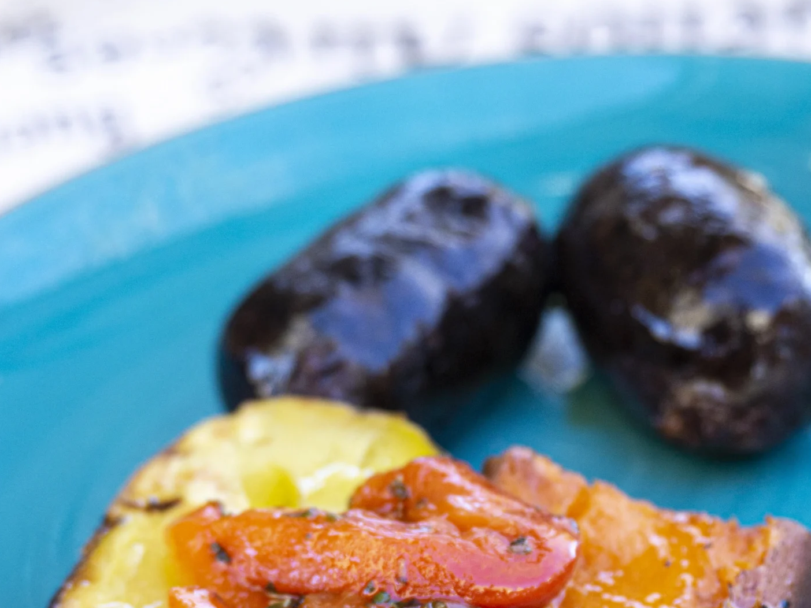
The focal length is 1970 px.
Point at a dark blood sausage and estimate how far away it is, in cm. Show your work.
Pixel: (396, 300)
Opposite edges: (221, 377), (541, 238)
Size in the image = √((541 - 221)² + (377 - 238)²) = 349 px
Actual size ≈ 6.7 cm
Depth = focal length · actual size / size in the image = 1970 · 6.7 / 349 = 37.8 cm
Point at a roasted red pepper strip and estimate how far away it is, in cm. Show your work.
Pixel: (390, 547)
Opposite edges: (174, 547), (576, 544)
Size in the image = √((576 - 174)² + (547 - 544)²) = 402 px
Actual size ≈ 6.2 cm
Depth = focal length · actual size / size in the image = 1970 · 6.2 / 402 = 30.4 cm
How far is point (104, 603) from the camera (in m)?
0.31
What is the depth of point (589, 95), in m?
0.46
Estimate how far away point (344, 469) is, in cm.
33.1
